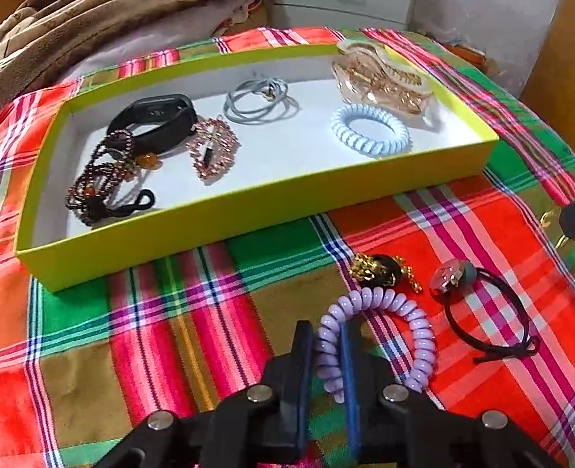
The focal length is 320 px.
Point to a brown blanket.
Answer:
(68, 27)

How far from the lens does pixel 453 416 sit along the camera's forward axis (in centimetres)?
6.5

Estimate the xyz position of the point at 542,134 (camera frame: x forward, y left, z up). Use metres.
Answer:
(0.244, -0.258, 0.107)

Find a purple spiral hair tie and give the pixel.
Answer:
(417, 322)

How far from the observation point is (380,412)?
6.9 cm

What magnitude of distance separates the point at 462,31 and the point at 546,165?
106.6 cm

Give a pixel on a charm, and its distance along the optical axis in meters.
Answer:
(485,306), 0.137 meters

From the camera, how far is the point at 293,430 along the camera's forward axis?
6.7cm

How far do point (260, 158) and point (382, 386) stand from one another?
0.146 metres

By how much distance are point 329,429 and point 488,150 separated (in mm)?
183

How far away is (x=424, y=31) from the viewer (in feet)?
2.905

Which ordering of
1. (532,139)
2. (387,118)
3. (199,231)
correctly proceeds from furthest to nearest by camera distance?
(532,139) → (387,118) → (199,231)

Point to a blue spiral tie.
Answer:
(370, 131)

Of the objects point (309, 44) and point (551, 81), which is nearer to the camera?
point (309, 44)

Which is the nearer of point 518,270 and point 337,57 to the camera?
point 518,270

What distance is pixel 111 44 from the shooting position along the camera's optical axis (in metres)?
0.405

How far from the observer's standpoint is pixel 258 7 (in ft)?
2.475

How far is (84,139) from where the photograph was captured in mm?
207

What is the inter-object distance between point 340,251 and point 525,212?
139 mm

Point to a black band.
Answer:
[157, 116]

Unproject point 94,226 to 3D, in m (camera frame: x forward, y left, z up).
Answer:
(0.156, 0.107, 0.005)

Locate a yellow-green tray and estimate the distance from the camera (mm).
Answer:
[247,214], 144 mm

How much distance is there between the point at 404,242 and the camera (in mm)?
156
